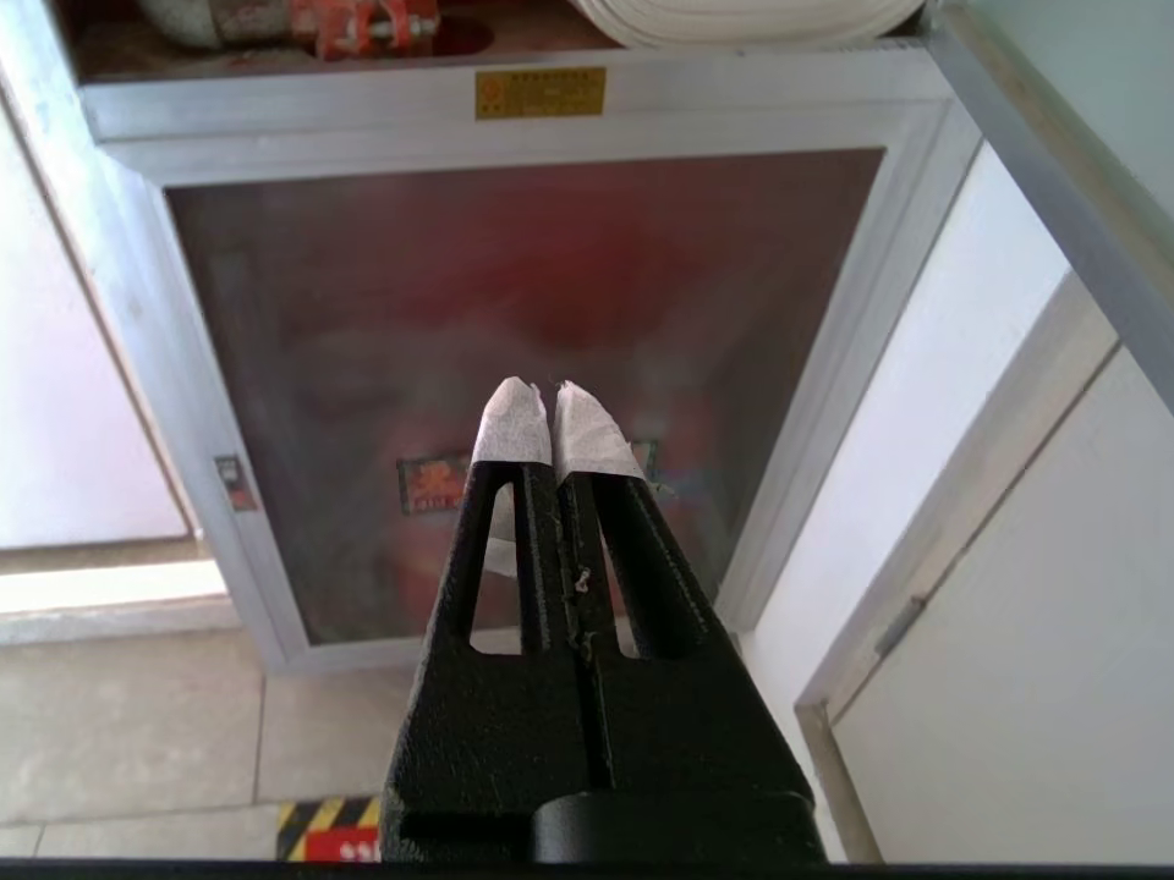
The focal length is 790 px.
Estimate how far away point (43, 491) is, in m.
1.124
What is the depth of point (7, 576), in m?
1.207
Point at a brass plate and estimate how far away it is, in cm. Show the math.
Pixel: (541, 91)
Opposite edges: (475, 95), (605, 91)
Span in the image = √((605 - 475)² + (95 - 91)²) = 130 px
Physical span ≈ 9.1 cm
Depth = focal length × physical span / span in the image = 790 × 9.1 / 130 = 55.3 cm
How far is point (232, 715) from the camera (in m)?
1.247
